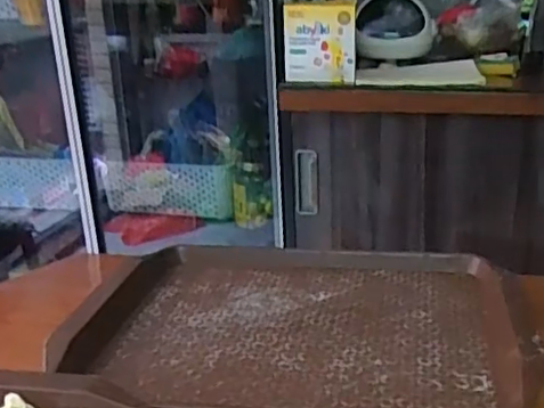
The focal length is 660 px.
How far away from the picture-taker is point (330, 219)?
146.2 cm

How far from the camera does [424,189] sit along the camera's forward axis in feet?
4.562

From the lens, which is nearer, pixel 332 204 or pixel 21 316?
pixel 21 316

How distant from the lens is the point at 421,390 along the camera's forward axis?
523 millimetres

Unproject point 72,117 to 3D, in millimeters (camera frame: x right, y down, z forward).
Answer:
(-429, -186, 1503)

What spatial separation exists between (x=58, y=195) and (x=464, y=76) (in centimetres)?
142.4

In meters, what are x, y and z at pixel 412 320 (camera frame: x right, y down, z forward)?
(0.137, 0.115, 0.633)

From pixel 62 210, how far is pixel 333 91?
1268mm

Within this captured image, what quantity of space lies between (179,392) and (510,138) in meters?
0.972

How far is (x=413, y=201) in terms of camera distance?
1.406 meters

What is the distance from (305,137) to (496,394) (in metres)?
0.966

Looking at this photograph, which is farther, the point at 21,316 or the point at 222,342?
the point at 21,316

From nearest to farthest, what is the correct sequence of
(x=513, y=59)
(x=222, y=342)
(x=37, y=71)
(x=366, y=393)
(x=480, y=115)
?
(x=366, y=393) < (x=222, y=342) < (x=480, y=115) < (x=513, y=59) < (x=37, y=71)

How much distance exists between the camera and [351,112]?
1369 millimetres

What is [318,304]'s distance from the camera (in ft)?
2.206

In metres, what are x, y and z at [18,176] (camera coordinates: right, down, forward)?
(-0.721, -0.079, 2.004)

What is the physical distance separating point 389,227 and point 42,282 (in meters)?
0.860

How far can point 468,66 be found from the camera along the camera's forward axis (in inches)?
53.92

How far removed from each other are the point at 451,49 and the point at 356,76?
28.7 cm

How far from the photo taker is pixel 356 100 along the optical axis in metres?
1.355

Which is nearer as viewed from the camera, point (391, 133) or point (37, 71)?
point (391, 133)

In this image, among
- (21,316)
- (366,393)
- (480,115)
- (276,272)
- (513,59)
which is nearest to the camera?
(366,393)

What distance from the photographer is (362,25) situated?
1.521 m
